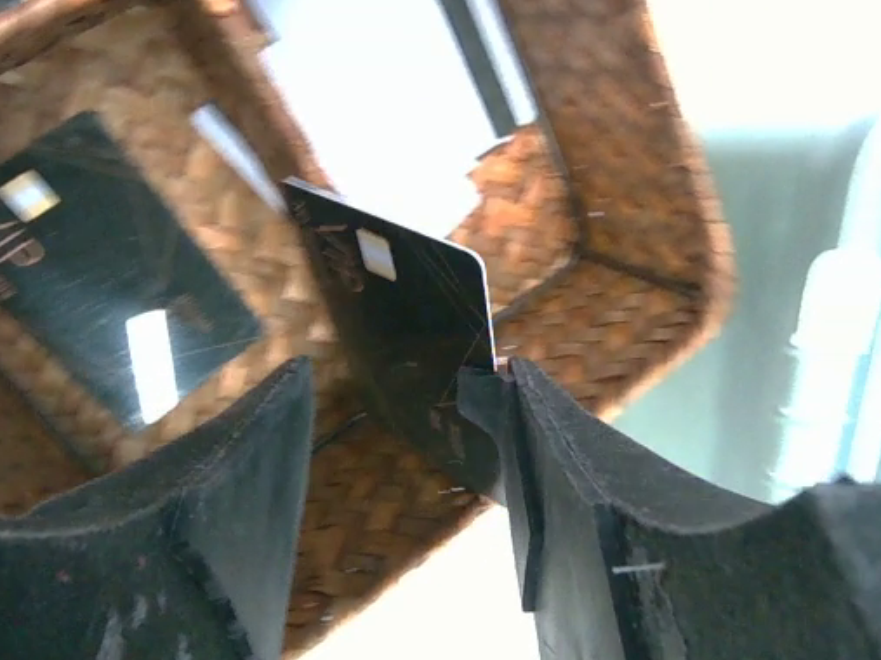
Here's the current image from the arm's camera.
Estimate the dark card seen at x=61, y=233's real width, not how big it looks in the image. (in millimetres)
52 millimetres

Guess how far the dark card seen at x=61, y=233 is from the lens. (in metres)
0.191 metres

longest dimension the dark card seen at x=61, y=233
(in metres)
0.085 metres

